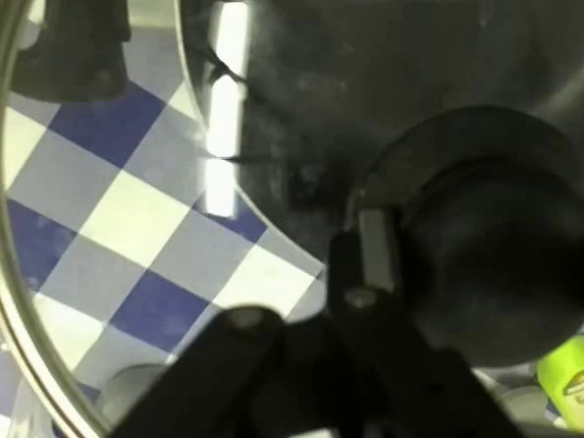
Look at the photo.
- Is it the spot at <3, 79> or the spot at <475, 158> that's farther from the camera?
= spot at <3, 79>
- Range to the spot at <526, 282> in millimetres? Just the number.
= 148
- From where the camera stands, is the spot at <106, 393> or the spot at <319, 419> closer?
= spot at <319, 419>
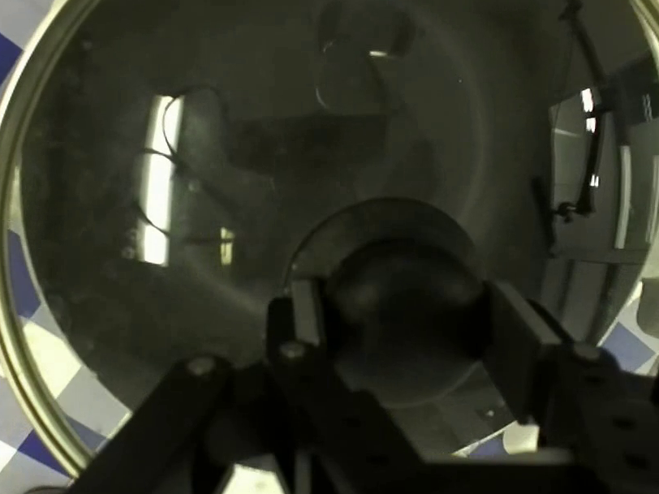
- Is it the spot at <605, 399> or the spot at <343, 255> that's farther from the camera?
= spot at <343, 255>
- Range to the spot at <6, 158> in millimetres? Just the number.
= 178
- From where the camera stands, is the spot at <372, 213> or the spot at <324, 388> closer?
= spot at <324, 388>
